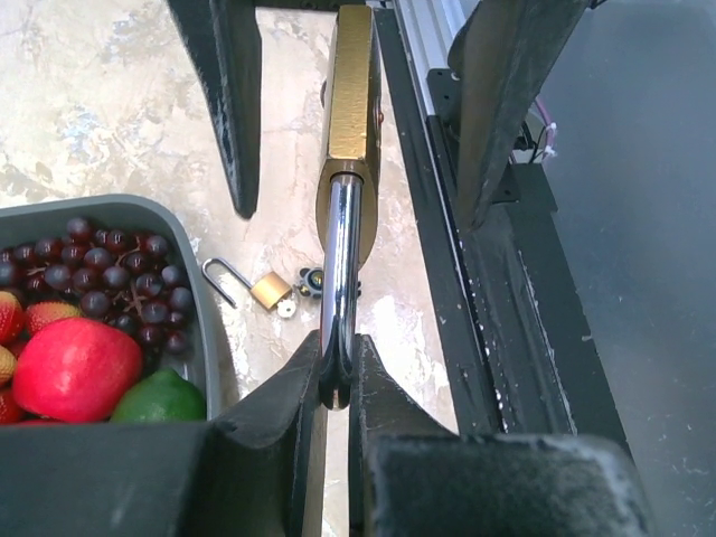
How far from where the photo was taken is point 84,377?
28.9 cm

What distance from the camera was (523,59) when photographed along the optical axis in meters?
0.111

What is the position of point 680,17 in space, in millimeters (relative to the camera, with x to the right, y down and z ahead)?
(487, -393, 667)

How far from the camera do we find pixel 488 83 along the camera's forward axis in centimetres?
12.1

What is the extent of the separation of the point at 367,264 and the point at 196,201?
18.3cm

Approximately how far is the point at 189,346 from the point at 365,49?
0.317 m

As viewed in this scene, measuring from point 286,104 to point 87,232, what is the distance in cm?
26.2

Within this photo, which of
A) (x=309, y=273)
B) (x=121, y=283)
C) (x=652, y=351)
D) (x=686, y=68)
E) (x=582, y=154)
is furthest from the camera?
(x=686, y=68)

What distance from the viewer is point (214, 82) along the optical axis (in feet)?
0.379

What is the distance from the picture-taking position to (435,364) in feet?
1.316

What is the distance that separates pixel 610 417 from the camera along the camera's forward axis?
15.49 inches

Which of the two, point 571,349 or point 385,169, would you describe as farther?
point 385,169

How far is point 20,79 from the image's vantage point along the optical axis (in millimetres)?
468

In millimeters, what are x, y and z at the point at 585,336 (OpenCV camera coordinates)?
(216, 63, 425)

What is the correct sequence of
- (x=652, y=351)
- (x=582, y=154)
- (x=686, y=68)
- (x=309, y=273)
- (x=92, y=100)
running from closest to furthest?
(x=309, y=273), (x=652, y=351), (x=92, y=100), (x=582, y=154), (x=686, y=68)

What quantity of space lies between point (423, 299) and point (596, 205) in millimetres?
241

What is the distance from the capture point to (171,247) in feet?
1.210

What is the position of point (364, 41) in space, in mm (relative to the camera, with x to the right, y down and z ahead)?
(0, -59, 111)

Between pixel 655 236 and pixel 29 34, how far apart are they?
2.454 ft

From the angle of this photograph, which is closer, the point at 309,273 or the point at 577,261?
the point at 309,273

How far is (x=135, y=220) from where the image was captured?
37.0 centimetres

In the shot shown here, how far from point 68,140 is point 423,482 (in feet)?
1.760

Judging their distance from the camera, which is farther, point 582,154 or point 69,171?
point 582,154
